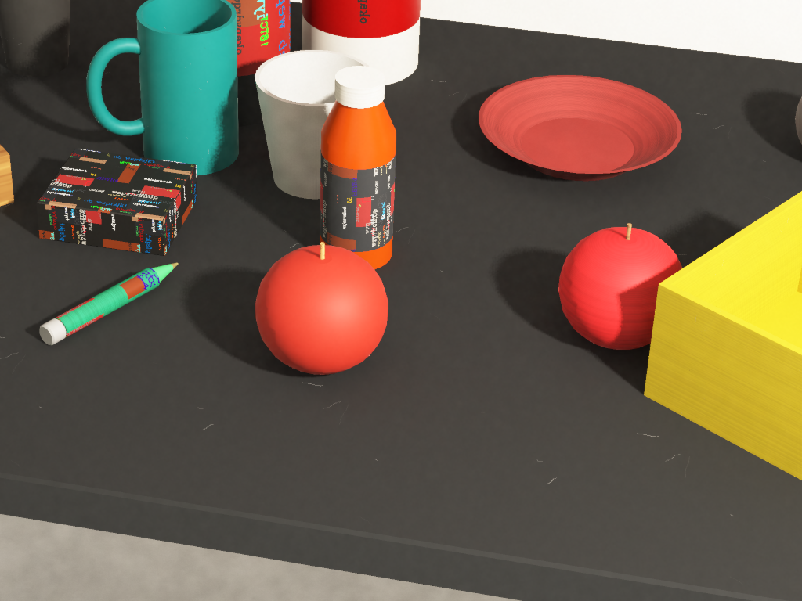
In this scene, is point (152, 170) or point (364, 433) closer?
point (364, 433)

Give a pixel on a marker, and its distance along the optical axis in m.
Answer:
(103,304), 1.121 m

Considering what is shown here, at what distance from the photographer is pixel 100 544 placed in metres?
1.86

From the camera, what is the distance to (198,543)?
1003 mm

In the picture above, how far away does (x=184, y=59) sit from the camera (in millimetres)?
1220

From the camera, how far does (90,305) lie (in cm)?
111.6

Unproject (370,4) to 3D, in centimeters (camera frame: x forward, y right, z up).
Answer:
(134.6, -2.2, 21.3)

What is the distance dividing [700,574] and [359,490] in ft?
0.61

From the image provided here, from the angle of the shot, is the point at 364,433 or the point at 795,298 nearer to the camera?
the point at 364,433

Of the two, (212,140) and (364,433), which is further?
(212,140)

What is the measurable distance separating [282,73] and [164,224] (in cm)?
14.9

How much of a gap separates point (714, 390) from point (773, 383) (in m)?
0.04

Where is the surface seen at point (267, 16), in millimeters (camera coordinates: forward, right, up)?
(1292, -92, 196)

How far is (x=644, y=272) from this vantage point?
1077mm

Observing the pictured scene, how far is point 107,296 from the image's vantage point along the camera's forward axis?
1.12 meters

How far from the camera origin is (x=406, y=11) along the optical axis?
1.36 meters

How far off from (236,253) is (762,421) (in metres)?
0.36

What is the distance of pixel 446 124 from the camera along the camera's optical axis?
1341mm

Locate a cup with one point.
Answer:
[298,120]
